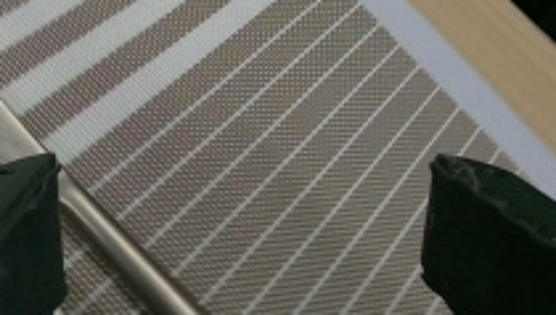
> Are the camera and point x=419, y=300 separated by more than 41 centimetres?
Nope.
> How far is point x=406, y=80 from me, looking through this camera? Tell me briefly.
Looks like 26.0 centimetres.
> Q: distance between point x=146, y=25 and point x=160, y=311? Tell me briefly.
Just about 10.6 centimetres.
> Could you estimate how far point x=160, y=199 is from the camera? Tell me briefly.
The depth is 19.0 centimetres.
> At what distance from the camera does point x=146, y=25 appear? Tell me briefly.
Its depth is about 21.4 centimetres.
